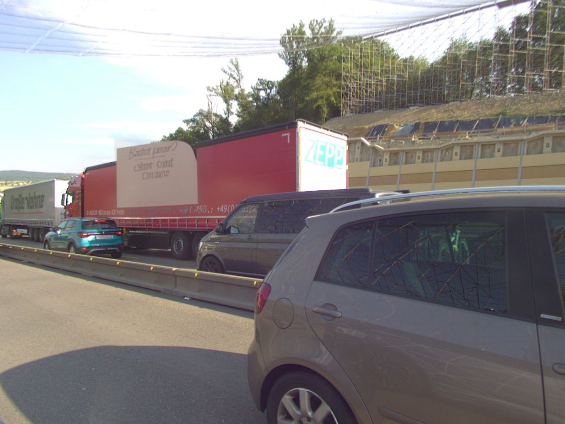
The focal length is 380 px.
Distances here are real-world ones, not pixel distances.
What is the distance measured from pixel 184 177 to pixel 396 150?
157 ft

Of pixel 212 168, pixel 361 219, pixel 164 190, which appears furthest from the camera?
pixel 164 190

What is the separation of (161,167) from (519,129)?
49451 millimetres

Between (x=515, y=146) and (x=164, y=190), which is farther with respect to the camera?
(x=515, y=146)

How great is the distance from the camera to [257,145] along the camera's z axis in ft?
36.0

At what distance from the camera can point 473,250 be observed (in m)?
2.50

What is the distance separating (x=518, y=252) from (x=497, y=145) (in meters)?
53.8

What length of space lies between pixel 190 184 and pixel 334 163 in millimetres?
5059

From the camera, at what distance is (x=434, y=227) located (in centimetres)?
184

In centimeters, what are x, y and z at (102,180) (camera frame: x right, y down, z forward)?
(-835, -143, 1737)

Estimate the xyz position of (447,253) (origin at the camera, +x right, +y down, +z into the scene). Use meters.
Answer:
(1.08, 0.27, 2.49)

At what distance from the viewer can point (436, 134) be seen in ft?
179

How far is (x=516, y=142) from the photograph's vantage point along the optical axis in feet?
154

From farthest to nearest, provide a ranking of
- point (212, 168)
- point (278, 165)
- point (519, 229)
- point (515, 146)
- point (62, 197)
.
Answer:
point (515, 146) > point (62, 197) > point (212, 168) > point (278, 165) > point (519, 229)

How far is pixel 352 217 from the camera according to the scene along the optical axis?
2.13 meters

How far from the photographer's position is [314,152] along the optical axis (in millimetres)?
10505

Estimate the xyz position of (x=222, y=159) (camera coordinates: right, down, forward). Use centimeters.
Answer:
(-191, -162, 1198)

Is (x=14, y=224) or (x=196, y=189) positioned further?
(x=14, y=224)

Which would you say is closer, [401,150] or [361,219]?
[361,219]

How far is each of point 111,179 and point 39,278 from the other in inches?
317

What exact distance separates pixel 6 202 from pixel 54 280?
2814cm

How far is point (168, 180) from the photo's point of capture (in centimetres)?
1390

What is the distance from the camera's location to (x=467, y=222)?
5.67ft
